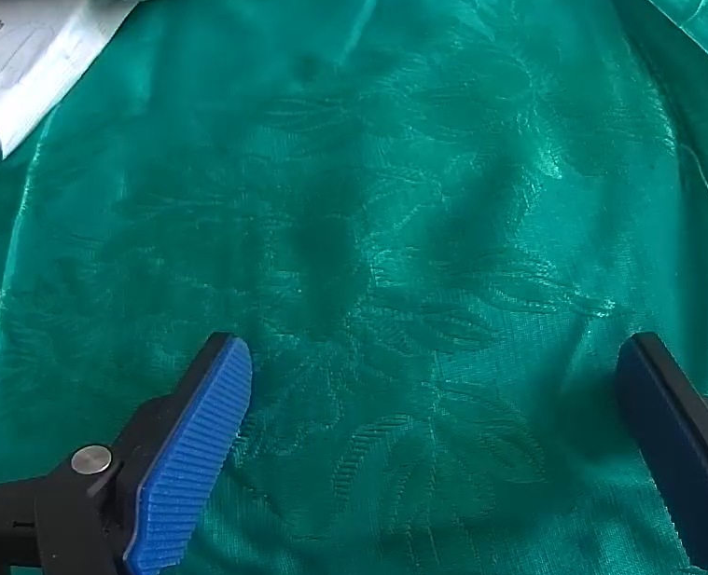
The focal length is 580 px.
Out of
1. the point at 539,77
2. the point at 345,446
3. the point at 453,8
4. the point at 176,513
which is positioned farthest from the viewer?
the point at 453,8

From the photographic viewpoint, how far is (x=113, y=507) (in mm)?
74

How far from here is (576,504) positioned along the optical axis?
0.102m

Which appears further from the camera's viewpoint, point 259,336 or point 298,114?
point 298,114

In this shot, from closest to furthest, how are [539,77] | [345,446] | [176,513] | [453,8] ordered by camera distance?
[176,513]
[345,446]
[539,77]
[453,8]

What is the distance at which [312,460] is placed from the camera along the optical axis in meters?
0.114

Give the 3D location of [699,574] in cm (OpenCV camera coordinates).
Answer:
(6.4, 6.1, 9.0)

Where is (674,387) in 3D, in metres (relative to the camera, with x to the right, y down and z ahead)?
(0.053, 0.019, 0.087)

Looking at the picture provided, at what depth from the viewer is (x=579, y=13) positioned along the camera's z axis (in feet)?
0.571

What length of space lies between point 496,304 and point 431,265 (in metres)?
0.018

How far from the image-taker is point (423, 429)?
11.5cm

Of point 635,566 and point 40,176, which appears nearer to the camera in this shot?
point 635,566

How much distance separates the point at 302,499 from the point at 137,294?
6.5 centimetres

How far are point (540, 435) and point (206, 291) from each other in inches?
3.25

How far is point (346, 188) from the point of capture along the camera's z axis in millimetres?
148

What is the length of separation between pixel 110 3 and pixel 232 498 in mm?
184

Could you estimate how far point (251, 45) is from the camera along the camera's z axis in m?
0.184

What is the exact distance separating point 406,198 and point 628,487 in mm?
86

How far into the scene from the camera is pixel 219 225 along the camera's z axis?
14.7cm

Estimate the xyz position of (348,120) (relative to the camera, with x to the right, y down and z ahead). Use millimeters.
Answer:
(-2, -47, 160)

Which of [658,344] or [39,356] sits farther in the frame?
[39,356]

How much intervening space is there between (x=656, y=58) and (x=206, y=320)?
0.157 meters

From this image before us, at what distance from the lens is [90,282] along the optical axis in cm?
14.3
